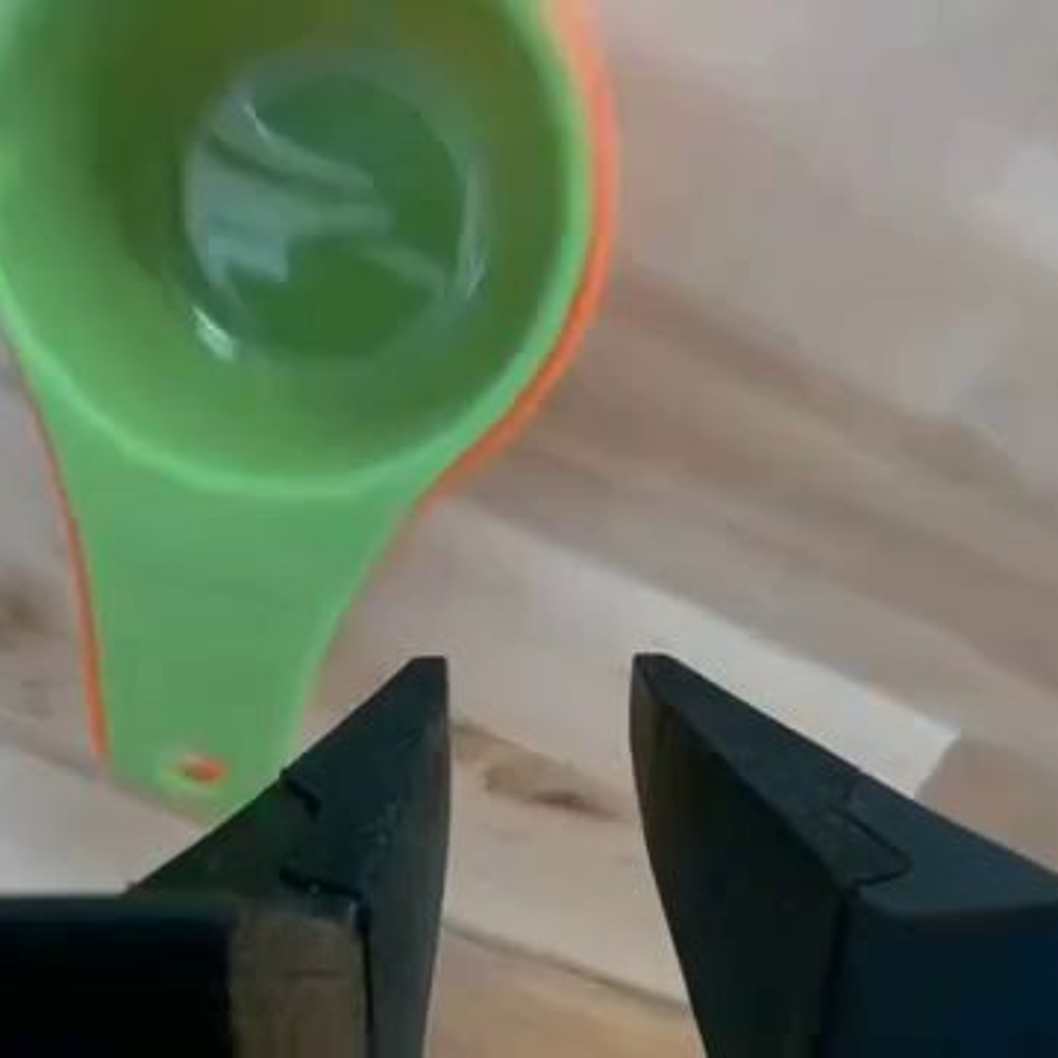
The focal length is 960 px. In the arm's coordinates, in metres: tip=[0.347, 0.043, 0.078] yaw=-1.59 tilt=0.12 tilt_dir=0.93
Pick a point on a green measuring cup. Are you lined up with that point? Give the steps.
Green measuring cup: pixel (298, 204)
Spot straight below the gripper: (560, 504)
Offset right in the picture ≈ -0.048 m
Offset up in the picture ≈ 0.057 m
Picture right, in the arm's axes = (cos(yaw), sin(yaw)) = (cos(-1.59), sin(-1.59)) = (-0.019, -1.000)
Picture up, in the arm's axes = (-sin(yaw), cos(yaw)) = (1.000, -0.019)
Move = offset right × picture right + offset up × picture up = -0.048 × (-0.019, -1.000) + 0.057 × (1.000, -0.019) = (0.058, 0.047) m
Target = tip + move = (0.347, 0.043) + (0.058, 0.047) = (0.405, 0.090) m
Distance to move = √(0.058² + 0.047²) = 0.075 m
Lined up (within 0.02 m)? 0.075 ≥ 0.02, so no
